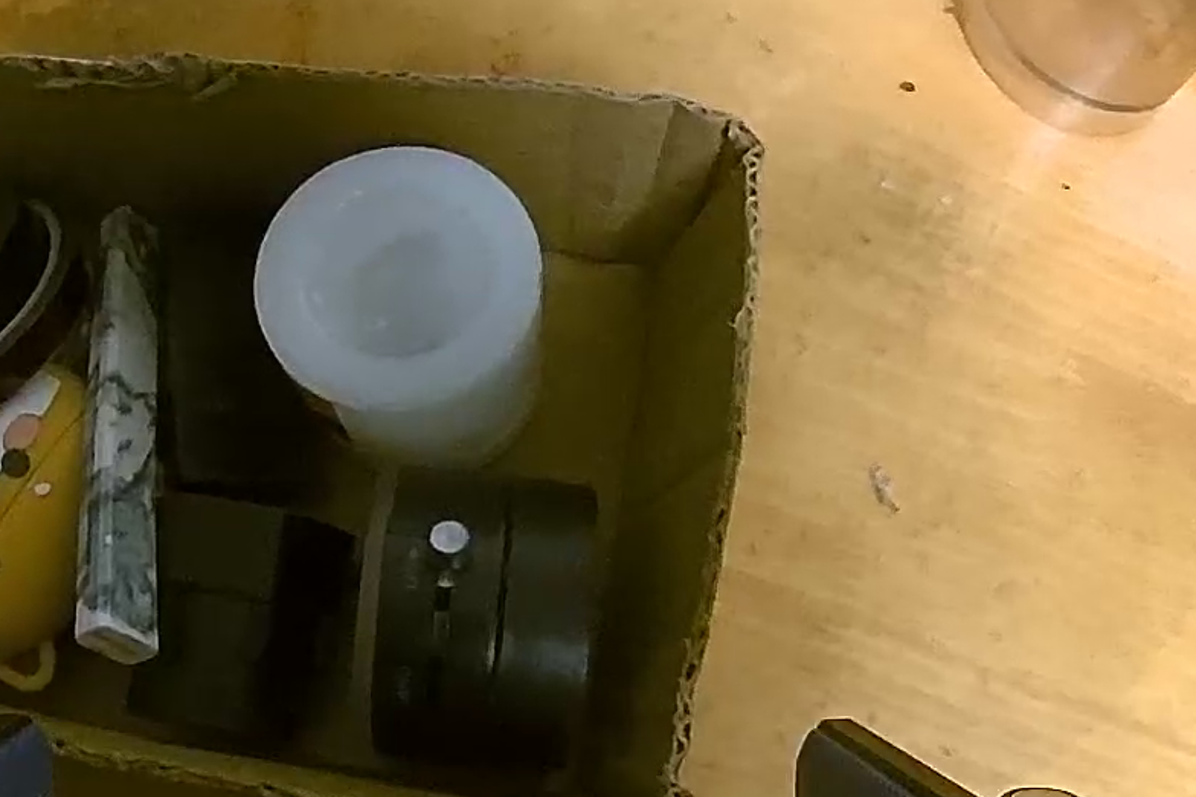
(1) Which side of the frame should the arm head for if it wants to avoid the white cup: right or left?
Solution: Right
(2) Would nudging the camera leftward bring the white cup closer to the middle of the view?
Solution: Yes
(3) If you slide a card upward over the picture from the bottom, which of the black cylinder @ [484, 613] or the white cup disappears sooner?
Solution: The black cylinder
